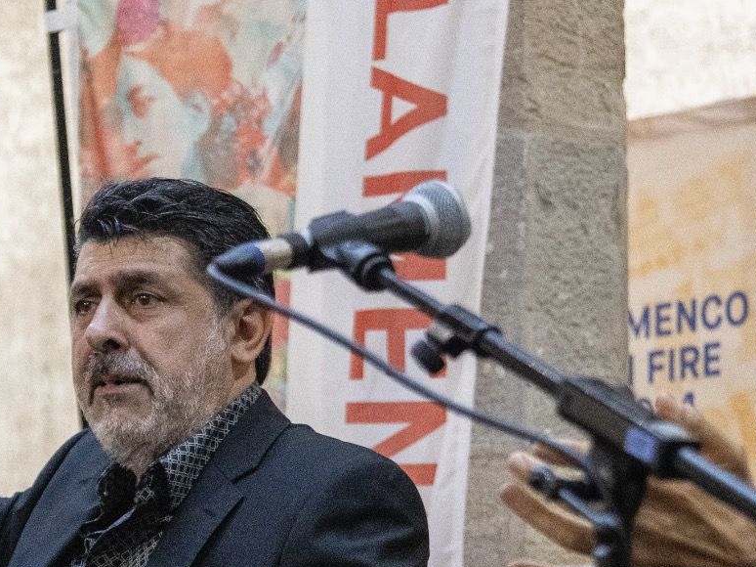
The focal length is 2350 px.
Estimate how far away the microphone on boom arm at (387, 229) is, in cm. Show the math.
Endpoints: (222, 274), (460, 198)
Actual size ≈ 21.3 cm
Size in pixels = sqrt((460 - 222)^2 + (274 - 198)^2) = 250 px
Distance = focal length * actual size / size in pixels = 2350 * 21.3 / 250 = 200.2 cm
